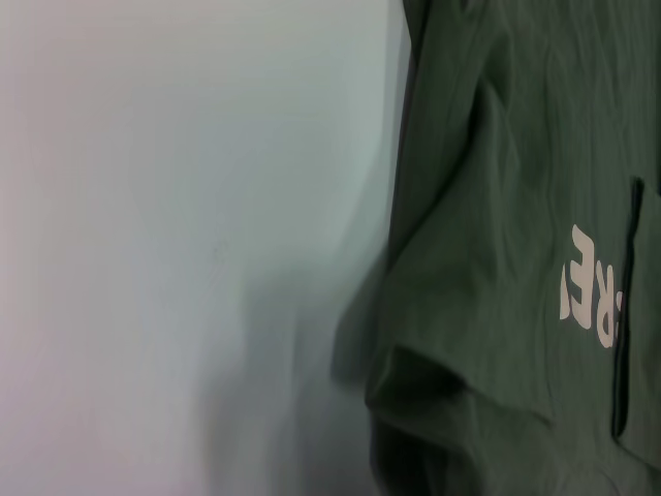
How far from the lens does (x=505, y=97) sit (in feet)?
0.85

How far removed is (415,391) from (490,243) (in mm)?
57

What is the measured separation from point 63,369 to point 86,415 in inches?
0.43

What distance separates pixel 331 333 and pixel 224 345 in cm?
4.1

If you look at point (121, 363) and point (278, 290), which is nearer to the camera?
point (121, 363)

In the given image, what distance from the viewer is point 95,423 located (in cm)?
13.0

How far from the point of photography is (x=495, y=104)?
246mm

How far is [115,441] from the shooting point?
0.13 metres

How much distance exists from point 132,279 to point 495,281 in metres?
0.12

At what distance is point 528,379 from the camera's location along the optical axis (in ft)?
0.84

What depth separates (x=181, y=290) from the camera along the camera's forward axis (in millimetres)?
148

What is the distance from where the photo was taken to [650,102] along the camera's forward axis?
47.5 cm

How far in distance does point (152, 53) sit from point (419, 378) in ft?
0.39

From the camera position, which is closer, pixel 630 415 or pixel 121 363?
pixel 121 363

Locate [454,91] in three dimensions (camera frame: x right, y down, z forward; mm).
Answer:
(47, -58, 228)

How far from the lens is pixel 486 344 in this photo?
213 millimetres

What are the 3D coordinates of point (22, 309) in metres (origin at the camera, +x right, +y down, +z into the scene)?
(-0.057, 0.011, 0.121)

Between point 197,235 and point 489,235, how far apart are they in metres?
0.11

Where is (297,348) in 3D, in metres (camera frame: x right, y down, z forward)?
(-0.007, 0.027, 0.177)

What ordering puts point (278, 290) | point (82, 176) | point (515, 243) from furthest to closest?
point (515, 243)
point (278, 290)
point (82, 176)

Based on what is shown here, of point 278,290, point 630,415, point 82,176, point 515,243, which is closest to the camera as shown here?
point 82,176

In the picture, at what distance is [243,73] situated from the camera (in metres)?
0.17

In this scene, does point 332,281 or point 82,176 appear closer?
point 82,176
